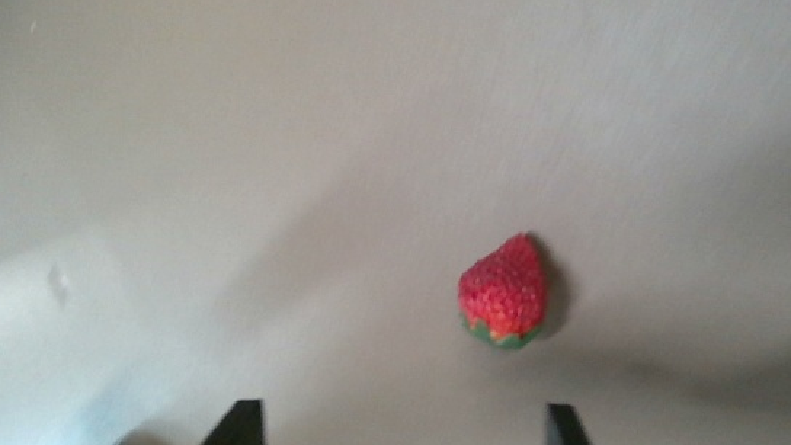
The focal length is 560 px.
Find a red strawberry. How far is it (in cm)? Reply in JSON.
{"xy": [502, 291], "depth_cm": 19.0}
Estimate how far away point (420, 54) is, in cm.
21.6
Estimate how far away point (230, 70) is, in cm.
27.7
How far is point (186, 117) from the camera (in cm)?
30.3
